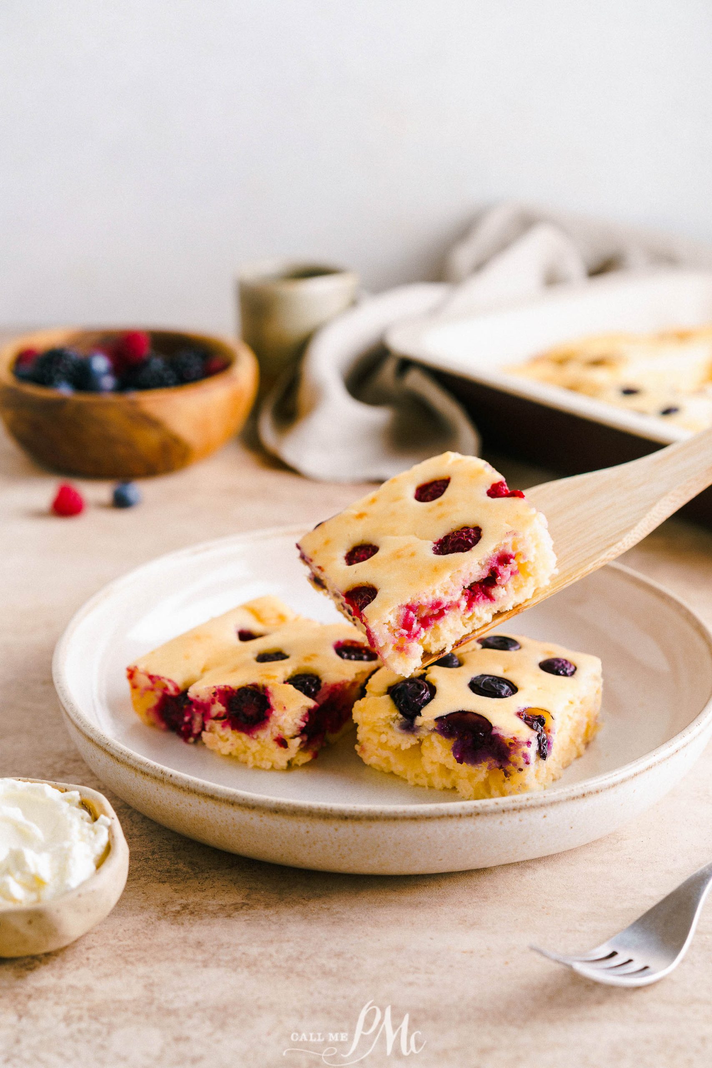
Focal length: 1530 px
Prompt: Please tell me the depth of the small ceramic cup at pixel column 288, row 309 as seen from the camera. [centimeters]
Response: Roughly 85 centimeters.

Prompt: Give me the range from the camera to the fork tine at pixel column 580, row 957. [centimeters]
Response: Roughly 41 centimeters.

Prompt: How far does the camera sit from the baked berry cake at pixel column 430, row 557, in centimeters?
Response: Roughly 49 centimeters.

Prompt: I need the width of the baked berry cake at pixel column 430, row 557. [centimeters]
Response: Roughly 7 centimeters.

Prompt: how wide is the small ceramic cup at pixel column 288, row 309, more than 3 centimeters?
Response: Yes.

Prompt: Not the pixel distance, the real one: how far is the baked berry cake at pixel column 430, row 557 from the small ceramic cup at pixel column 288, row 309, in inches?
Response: Roughly 15 inches.

